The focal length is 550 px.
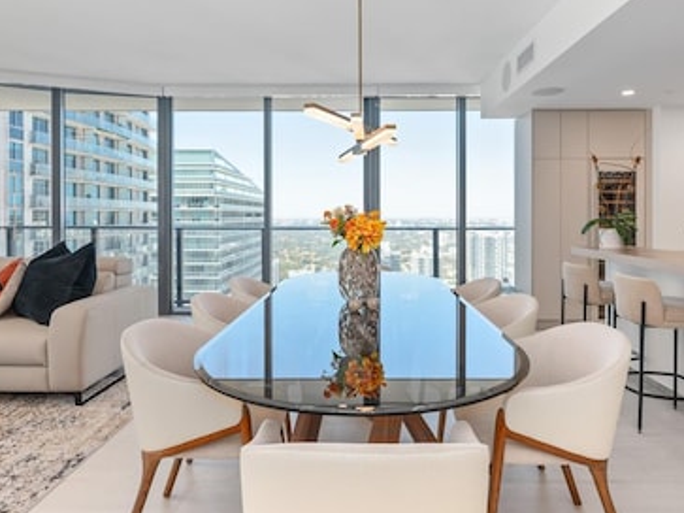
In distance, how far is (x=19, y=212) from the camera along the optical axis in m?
5.83

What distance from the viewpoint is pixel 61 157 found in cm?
590

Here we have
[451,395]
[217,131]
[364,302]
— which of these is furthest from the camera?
[217,131]

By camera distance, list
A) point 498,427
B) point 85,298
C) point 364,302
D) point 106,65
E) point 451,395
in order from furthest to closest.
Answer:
point 106,65, point 85,298, point 364,302, point 498,427, point 451,395

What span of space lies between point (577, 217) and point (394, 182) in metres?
1.93

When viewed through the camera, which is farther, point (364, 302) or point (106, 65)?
point (106, 65)

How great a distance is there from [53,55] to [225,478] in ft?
13.8

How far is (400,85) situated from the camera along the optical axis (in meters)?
5.77

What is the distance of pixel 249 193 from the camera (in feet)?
20.0

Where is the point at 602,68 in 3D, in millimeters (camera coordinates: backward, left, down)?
(-3807, -1869, -1351)

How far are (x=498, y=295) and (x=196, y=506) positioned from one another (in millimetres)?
1929

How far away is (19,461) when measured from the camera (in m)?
2.69

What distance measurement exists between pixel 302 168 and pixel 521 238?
2496 millimetres

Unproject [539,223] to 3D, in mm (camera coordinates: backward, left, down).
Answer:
(-5429, -1992, -341)

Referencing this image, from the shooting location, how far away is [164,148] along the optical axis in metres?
6.08

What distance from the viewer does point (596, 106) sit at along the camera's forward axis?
518 centimetres

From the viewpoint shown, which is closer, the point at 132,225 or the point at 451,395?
the point at 451,395

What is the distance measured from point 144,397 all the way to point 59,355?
190 centimetres

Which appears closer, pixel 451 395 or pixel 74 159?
pixel 451 395

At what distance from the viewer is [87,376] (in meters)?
3.43

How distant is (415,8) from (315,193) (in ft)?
9.14

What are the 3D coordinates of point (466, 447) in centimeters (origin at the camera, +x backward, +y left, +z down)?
(-108, -24, 37)

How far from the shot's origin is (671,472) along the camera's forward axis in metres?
2.48
